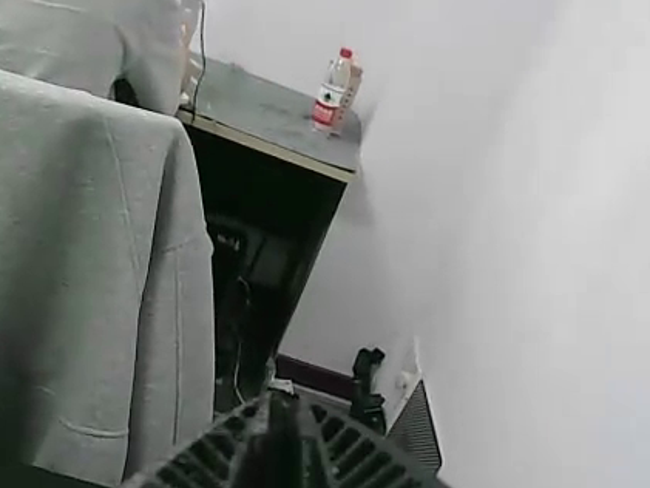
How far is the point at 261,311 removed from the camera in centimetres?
191.2

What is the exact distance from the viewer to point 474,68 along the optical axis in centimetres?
158.8

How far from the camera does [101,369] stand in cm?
69.1

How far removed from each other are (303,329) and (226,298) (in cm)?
24.0

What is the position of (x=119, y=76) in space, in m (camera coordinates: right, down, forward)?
(-0.253, -0.206, 0.878)

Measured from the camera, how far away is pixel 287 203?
1794 mm

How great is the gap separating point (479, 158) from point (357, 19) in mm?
447

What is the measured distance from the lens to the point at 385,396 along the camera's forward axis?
177.7 centimetres

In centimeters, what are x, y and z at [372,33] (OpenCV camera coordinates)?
(11.5, -50.5, 171.2)

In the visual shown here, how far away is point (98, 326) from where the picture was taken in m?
0.684

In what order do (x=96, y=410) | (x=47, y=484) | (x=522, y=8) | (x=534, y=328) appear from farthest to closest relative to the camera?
1. (x=522, y=8)
2. (x=534, y=328)
3. (x=96, y=410)
4. (x=47, y=484)

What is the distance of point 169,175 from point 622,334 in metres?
0.598

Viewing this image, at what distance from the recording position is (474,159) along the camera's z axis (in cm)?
163.7

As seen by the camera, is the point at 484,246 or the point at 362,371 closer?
the point at 484,246

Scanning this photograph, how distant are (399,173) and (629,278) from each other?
885 millimetres

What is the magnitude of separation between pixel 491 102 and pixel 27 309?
1.178 m

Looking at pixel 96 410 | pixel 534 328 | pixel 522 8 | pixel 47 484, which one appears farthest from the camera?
pixel 522 8

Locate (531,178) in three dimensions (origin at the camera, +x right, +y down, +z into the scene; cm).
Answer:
(38.3, -12.1, 129.8)

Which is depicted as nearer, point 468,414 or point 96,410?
point 96,410

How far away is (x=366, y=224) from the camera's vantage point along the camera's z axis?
1799 millimetres

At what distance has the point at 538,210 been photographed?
1.235 metres

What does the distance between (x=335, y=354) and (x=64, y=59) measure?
128.9cm

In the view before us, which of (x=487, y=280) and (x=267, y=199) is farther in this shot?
(x=267, y=199)
